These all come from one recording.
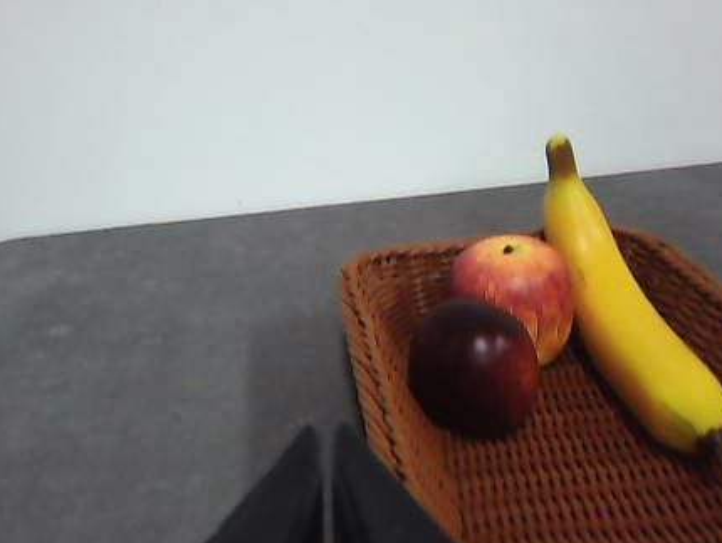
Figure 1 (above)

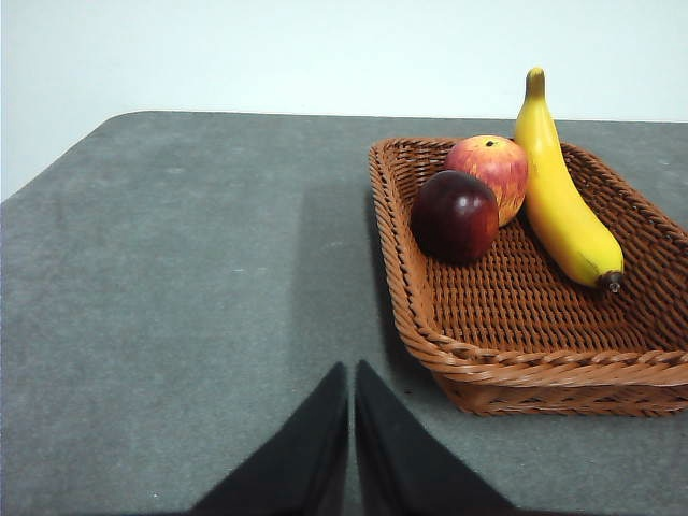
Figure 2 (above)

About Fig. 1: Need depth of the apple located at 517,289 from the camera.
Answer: 398 mm
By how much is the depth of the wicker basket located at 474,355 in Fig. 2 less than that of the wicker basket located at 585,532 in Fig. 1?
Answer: 111 mm
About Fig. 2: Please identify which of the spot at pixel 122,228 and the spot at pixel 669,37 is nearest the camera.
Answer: the spot at pixel 122,228
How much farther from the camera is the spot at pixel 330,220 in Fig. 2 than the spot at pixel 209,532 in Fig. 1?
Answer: 90 mm
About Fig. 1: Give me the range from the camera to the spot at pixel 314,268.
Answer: 604 mm
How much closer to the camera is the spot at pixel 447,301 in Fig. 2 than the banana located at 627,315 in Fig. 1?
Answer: 72 mm
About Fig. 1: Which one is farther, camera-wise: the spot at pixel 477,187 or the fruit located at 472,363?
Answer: the spot at pixel 477,187
